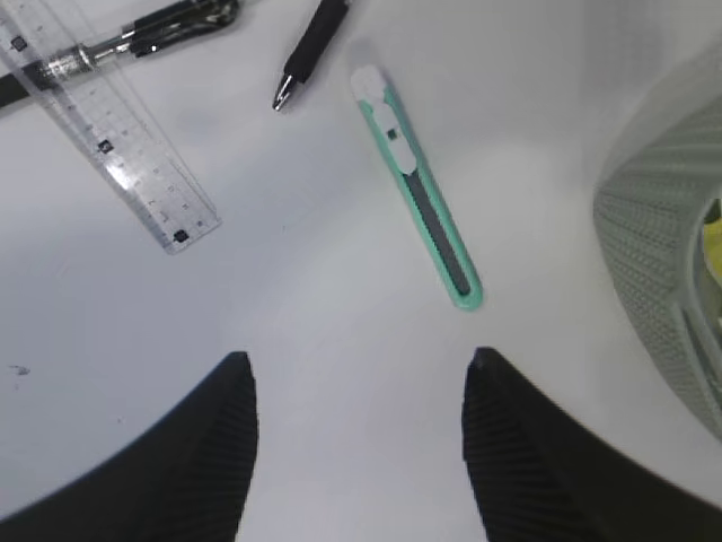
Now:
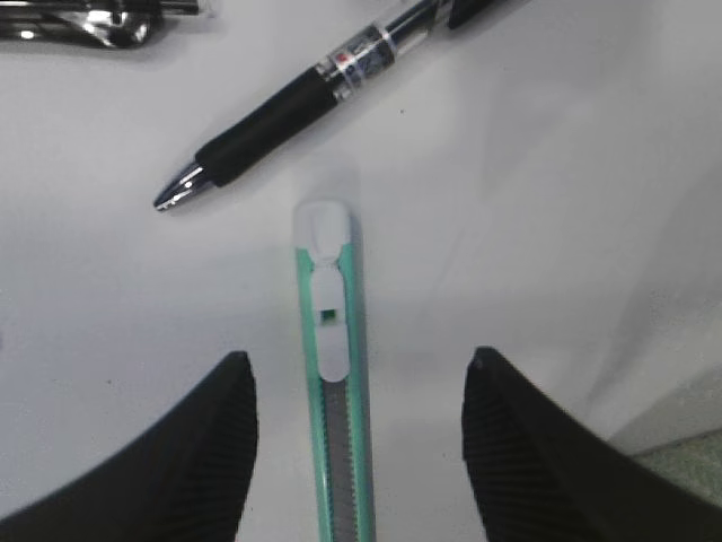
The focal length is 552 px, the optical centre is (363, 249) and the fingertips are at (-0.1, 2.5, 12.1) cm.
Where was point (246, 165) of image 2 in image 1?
[314, 63]
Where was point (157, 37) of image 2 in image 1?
[238, 13]
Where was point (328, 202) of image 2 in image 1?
[366, 66]
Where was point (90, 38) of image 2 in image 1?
[208, 27]
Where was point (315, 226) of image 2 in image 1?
[363, 83]
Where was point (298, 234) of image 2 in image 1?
[356, 92]
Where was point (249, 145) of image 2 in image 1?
[311, 48]
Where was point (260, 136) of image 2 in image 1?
[315, 40]
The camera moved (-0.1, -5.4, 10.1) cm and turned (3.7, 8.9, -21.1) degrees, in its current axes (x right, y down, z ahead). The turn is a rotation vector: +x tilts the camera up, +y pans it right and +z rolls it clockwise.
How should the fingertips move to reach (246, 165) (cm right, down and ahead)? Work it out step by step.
Same point in image 1: (314, 63)
Lens distortion: small
Corrected for the turn = (314, 63) rotated by (-3.7, -8.9, 21.1) degrees = (294, 78)
Shift in y = 78 − 165 = -87 px
Pixels from centre = 78 − 249 = -171 px
Depth = (focal length × move down − pixels from centre × move ahead) / shift = (552 × (-5.4) − (-171) × 10.1) / (-87) = (-2980.8 − (-1727.1)) / (-87) = -1253.7 / (-87) = 14.4 cm
Right of the camera = (x − centre x) × depth / focal length = (246 − 363) × 14.4 / 552 = -3.1 cm
Down from the camera = (y − centre y) × depth / focal length = (165 − 249) × 14.4 / 552 = -2.2 cm
From the fingertips = (right, down, depth) − fingertips = (-3.1, -2.2, 14.4) − (-0.1, 2.5, 12.1) = (-3.0, -4.7, 2.3) cm
Would the fingertips close on that exact spot? no
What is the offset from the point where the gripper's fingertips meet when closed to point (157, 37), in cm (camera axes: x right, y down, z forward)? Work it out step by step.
Same point in image 1: (238, 13)
Lens distortion: small
Corrected for the turn = (238, 13) rotated by (-3.7, -8.9, 21.1) degrees = (241, 1)
Shift in x = 241 − 157 = 84 px
Pixels from centre = 241 − 363 = -122 px
Depth = (focal length × move right − pixels from centre × move ahead) / shift = (552 × (-0.1) − (-122) × 10.1) / 84 = (-55.2 − (-1232.2)) / 84 = 1177 / 84 = 14.0 cm
Right of the camera = (x − centre x) × depth / focal length = (157 − 363) × 14.0 / 552 = -5.2 cm
Down from the camera = (y − centre y) × depth / focal length = (37 − 249) × 14.0 / 552 = -5.4 cm
From the fingertips = (right, down, depth) − fingertips = (-5.2, -5.4, 14.0) − (-0.1, 2.5, 12.1) = (-5.1, -7.9, 1.9) cm
Would the fingertips close on that exact spot? no
